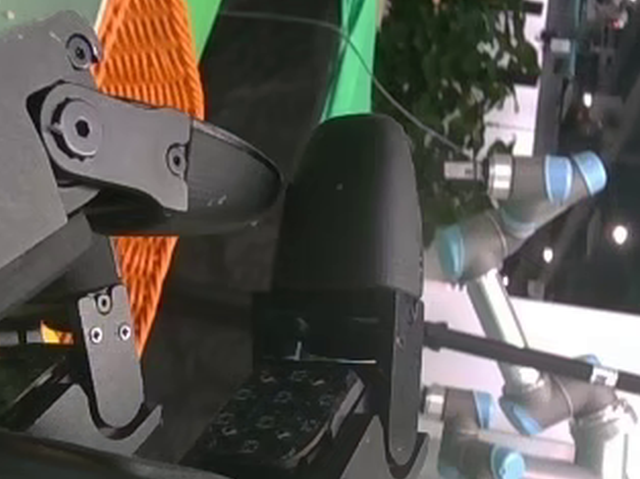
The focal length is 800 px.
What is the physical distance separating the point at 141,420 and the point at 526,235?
1.55m

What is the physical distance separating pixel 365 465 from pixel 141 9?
0.41 meters

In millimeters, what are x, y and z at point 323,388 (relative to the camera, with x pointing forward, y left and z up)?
(141, 0, -27)

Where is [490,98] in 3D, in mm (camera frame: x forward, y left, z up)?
(4843, -1004, 821)

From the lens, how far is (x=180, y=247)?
3.304ft

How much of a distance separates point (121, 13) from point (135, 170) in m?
0.28

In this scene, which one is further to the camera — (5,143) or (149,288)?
(149,288)

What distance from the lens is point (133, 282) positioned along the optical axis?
504 millimetres

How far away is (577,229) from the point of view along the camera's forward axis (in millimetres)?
5836

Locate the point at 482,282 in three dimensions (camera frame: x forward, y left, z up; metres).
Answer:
(1.760, -0.356, -0.097)

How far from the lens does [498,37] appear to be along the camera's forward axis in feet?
15.53

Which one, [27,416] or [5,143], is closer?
[5,143]

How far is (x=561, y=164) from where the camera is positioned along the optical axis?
1.35 metres

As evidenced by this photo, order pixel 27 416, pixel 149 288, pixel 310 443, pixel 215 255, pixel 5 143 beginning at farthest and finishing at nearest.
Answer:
pixel 215 255
pixel 149 288
pixel 27 416
pixel 310 443
pixel 5 143

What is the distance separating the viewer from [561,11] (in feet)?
19.45

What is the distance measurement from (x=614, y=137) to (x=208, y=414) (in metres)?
5.47

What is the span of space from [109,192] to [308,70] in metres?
1.05

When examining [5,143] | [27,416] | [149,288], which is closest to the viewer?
[5,143]

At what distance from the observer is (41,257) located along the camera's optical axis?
116 mm

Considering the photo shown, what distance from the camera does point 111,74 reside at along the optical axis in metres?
0.53

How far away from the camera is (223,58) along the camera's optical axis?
3.781 feet

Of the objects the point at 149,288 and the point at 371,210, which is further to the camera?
the point at 149,288

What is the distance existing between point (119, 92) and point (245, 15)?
0.68m
